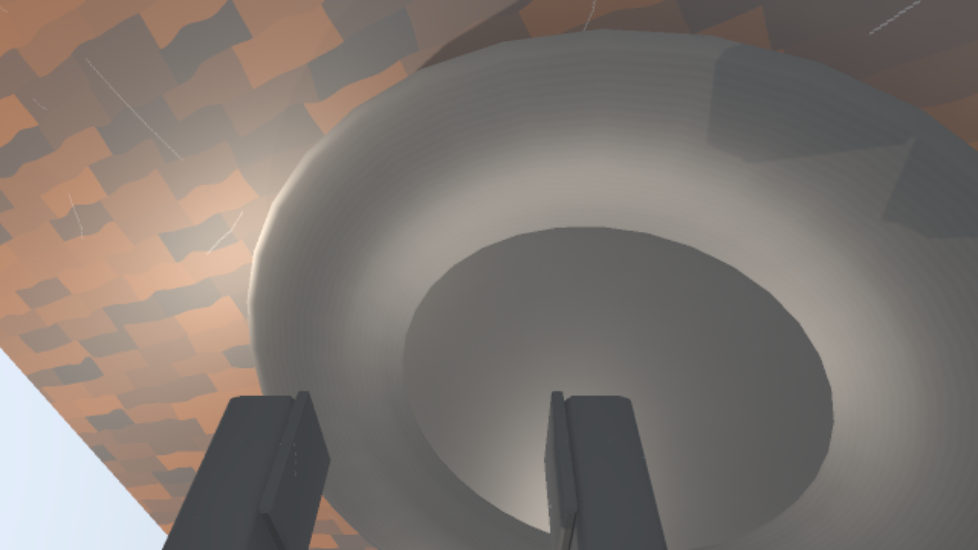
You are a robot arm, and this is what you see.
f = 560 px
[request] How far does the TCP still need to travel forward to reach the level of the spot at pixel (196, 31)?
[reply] 10.5 cm
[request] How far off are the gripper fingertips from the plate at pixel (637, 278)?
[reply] 7.7 cm
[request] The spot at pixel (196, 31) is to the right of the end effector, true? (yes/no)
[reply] no
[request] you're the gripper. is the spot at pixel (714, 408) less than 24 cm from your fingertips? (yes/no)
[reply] yes
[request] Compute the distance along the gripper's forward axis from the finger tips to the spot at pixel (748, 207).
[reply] 4.9 cm
